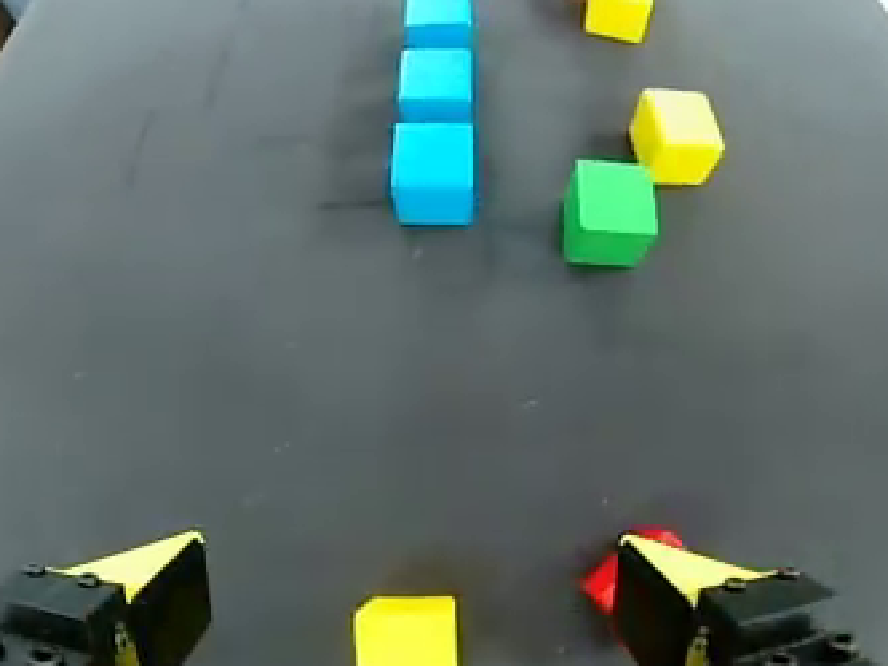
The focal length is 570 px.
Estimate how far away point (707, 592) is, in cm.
7.5
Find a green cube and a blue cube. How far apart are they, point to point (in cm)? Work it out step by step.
Green cube: at (605, 217), depth ≈ 19.0 cm
Blue cube: at (431, 172), depth ≈ 20.0 cm
Difference across the image ≈ 6.4 cm
Depth difference = 20.0 − 19.0 = 1.0 cm
Straight-line distance = √(difference across the image² + depth difference²) = √(6.4² + 1.0²) = 6.5 cm
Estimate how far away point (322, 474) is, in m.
0.201
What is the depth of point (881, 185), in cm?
21.7
